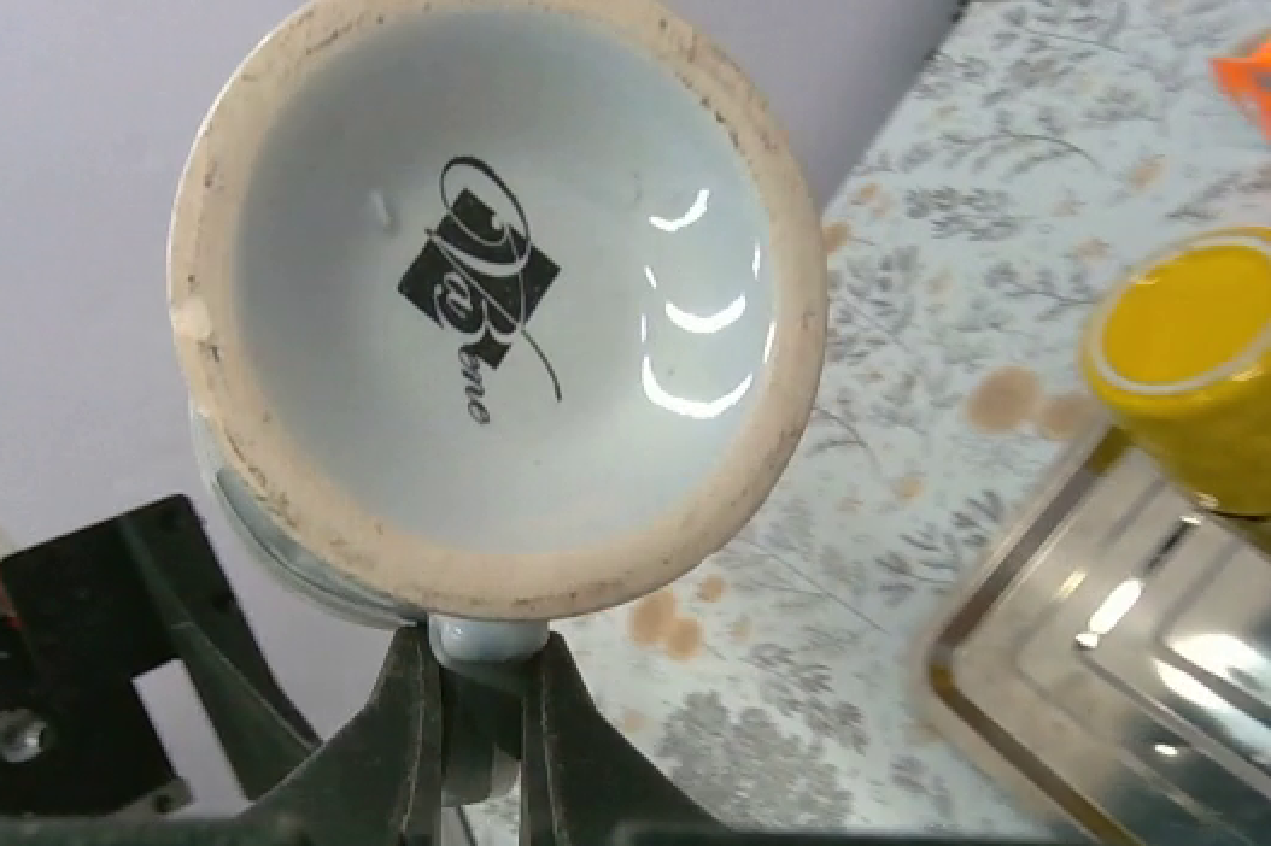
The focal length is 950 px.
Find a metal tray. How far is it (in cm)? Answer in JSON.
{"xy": [1096, 666], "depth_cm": 41.6}
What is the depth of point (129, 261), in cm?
63.1
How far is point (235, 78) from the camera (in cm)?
8.5
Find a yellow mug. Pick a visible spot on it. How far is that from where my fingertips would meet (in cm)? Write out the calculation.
Where the fingertips would meet: pixel (491, 648), depth: about 14.9 cm
Yellow mug: pixel (1178, 341), depth: about 35.8 cm
Forward = object depth - fingertip depth = 35.8 - 14.9 = 20.9 cm
Right of the fingertips: about 26.0 cm
Down from the fingertips: about -9.0 cm
Distance = sqrt(forward^2 + right^2 + down^2) = sqrt(20.9^2 + 26.0^2 + (-9.0)^2) = 34.6 cm
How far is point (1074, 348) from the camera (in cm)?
48.9
